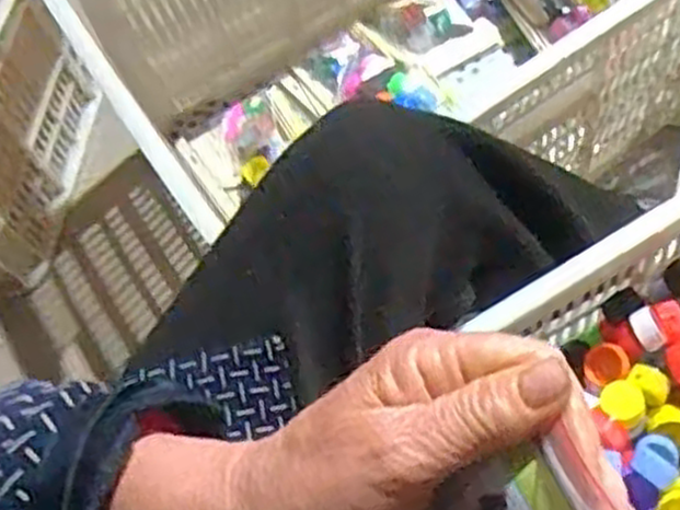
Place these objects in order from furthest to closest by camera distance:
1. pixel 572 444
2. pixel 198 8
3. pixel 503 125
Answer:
pixel 198 8
pixel 503 125
pixel 572 444

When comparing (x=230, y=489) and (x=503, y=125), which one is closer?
(x=230, y=489)

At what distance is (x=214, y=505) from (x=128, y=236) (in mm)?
758

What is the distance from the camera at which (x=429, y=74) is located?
1001 mm

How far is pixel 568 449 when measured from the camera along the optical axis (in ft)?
0.82

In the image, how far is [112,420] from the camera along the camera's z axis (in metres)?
0.31

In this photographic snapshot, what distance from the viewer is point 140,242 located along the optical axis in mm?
1016

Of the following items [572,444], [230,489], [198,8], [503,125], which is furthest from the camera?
[198,8]

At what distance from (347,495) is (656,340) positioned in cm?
41.2

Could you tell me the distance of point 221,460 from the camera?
30.0cm

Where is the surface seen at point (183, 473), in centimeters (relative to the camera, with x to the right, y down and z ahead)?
(-5.0, 7.2, 30.1)

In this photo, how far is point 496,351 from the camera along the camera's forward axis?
0.881ft

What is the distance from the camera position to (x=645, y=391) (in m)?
0.60

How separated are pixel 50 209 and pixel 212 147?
0.19 m

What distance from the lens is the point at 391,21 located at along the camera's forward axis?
1.03 metres

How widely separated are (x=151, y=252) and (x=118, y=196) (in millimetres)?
73

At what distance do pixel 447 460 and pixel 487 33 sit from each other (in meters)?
0.82

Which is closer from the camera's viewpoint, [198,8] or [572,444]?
[572,444]

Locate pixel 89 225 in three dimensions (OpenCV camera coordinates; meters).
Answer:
(-0.275, -0.036, 1.002)

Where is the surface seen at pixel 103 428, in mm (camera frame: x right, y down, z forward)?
(-78, 57, 307)

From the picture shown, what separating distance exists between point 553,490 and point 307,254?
1.019 feet

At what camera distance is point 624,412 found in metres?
0.60
